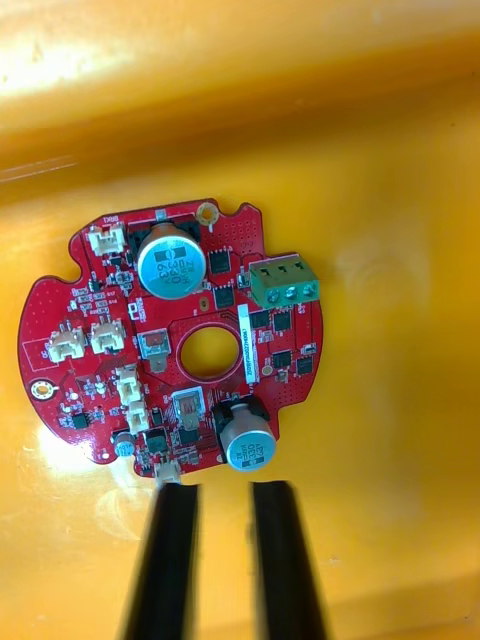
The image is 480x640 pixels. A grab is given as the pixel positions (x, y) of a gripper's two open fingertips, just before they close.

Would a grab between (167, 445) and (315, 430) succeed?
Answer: Yes

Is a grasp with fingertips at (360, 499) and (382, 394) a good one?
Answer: No

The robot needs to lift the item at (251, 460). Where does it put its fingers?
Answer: [[182, 438], [301, 416]]

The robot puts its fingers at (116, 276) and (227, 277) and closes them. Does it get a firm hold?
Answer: Yes

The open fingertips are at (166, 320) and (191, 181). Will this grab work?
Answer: Yes

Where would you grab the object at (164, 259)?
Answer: [[99, 243], [240, 267]]

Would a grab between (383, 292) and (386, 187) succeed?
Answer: No

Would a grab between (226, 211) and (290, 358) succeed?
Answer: No

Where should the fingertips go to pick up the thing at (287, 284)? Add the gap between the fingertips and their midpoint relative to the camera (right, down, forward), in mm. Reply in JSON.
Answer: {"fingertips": [[274, 228], [288, 329]], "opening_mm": 32, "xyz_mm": [15, -8, 115]}

